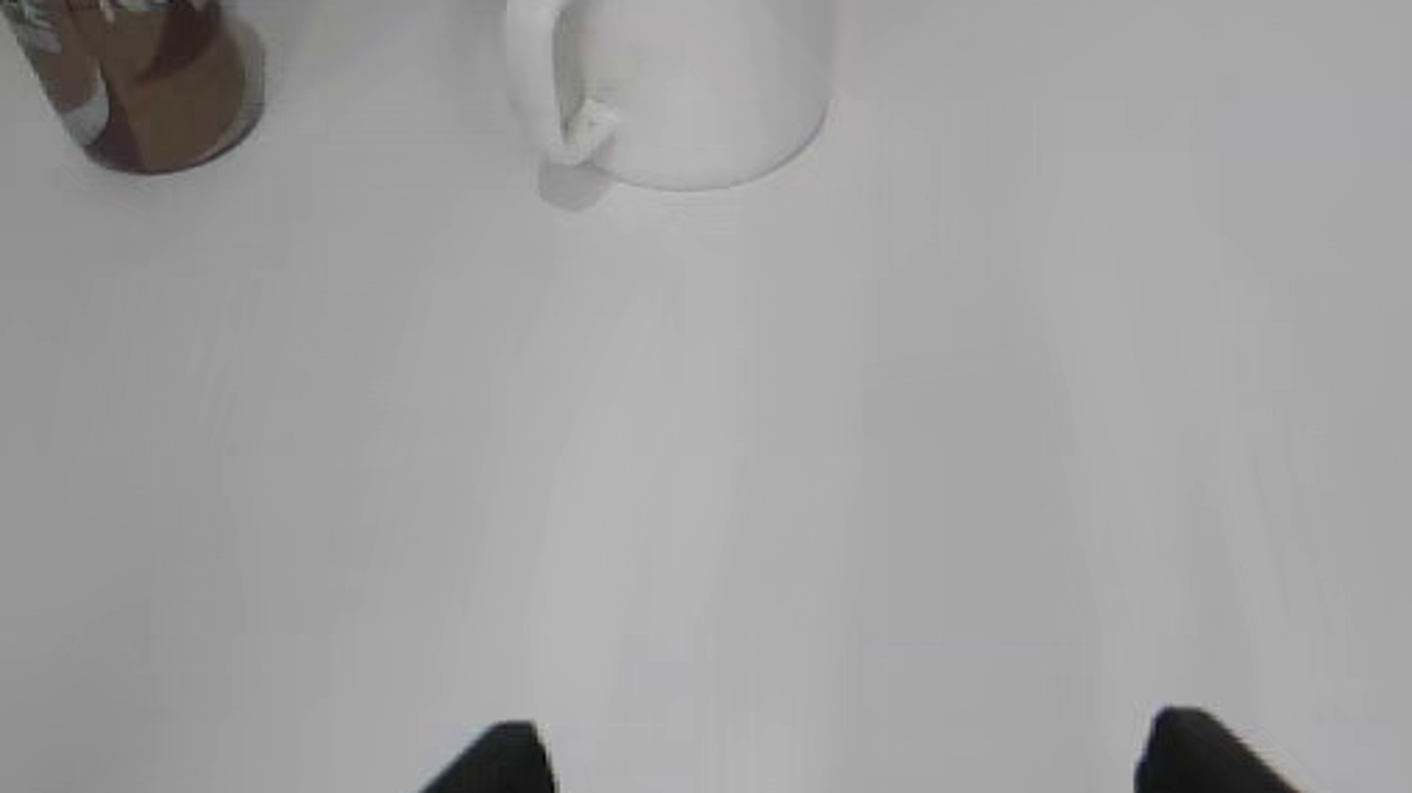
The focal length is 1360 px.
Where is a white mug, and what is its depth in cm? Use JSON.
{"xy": [683, 48], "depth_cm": 36.2}
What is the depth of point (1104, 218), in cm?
39.6
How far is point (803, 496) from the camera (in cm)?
33.7
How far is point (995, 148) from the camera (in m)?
0.412
